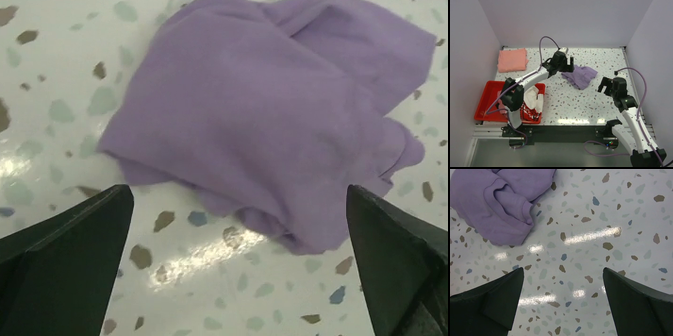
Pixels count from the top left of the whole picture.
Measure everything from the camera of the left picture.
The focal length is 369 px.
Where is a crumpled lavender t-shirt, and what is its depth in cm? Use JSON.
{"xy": [270, 109], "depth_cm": 22.7}
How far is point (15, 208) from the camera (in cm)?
24.8
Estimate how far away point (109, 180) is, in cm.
26.8
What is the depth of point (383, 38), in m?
0.289
